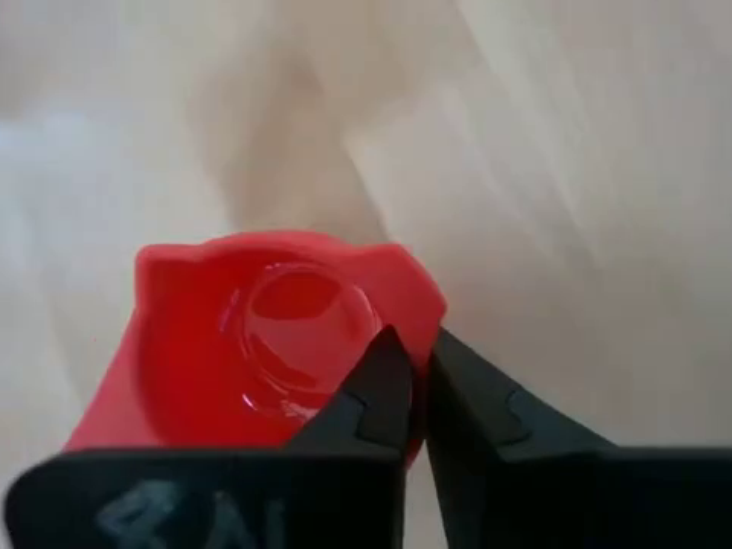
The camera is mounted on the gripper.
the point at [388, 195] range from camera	14.3 centimetres
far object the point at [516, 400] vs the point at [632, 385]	The point at [632, 385]
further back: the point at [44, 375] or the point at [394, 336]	The point at [44, 375]
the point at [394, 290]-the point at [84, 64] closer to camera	The point at [394, 290]
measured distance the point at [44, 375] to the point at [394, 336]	16.0 centimetres
